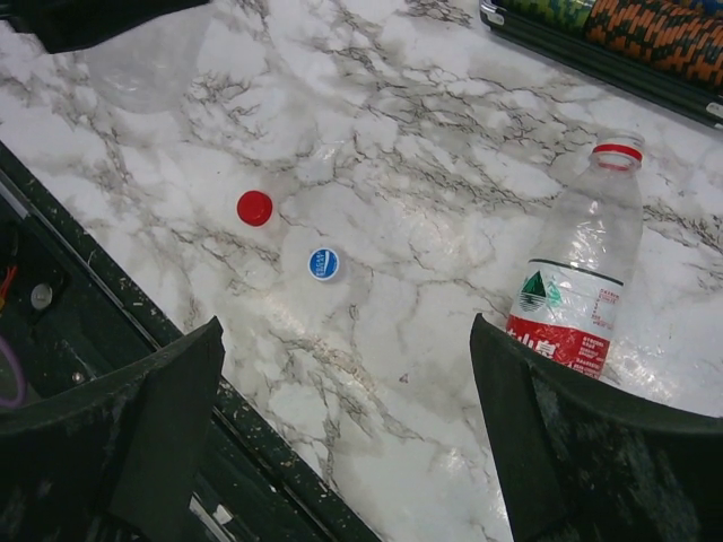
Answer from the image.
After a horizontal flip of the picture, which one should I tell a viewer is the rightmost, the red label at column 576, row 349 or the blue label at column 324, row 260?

the blue label

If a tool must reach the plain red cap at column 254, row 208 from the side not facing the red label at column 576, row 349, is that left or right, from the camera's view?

left

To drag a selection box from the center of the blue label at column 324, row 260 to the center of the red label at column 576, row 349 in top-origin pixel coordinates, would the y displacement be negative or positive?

positive

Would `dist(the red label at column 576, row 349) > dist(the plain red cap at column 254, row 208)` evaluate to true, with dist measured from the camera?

no

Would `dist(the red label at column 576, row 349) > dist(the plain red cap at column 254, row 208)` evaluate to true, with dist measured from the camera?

no

